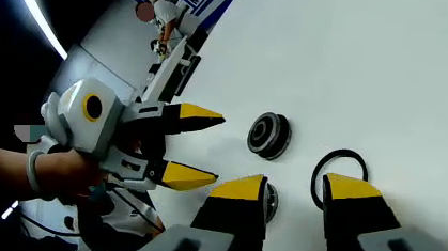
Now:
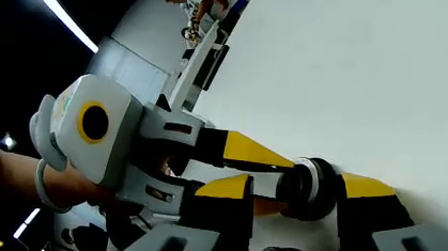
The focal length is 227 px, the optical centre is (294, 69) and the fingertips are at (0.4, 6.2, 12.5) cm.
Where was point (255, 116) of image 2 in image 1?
[232, 117]
